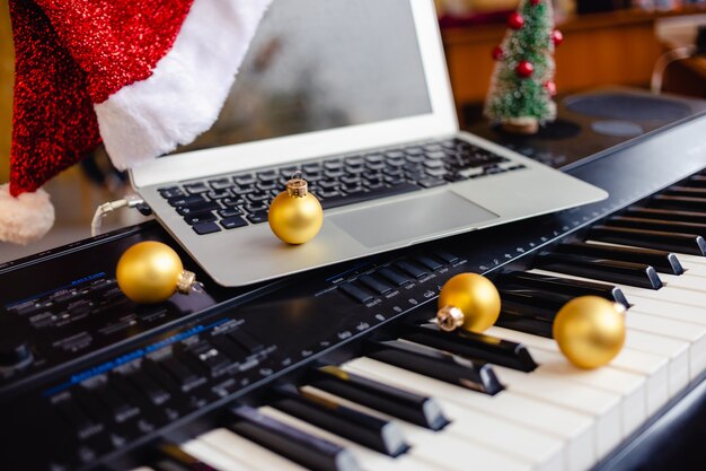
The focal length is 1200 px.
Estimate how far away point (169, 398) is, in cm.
65.9
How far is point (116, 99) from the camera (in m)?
0.860
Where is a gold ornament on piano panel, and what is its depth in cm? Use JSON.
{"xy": [152, 273], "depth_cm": 72.9}
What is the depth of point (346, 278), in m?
0.798
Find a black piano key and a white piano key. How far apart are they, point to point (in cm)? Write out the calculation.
Black piano key: at (342, 420), depth ≈ 64.9 cm
White piano key: at (588, 377), depth ≈ 68.2 cm
Gap across the image ≈ 14.1 cm
Depth gap = 68.2 - 64.9 = 3.3 cm
Total distance = √(gap across the image² + depth gap²) = √(14.1² + 3.3²) = 14.5 cm
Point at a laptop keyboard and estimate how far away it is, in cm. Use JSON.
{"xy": [331, 183], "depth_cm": 93.1}
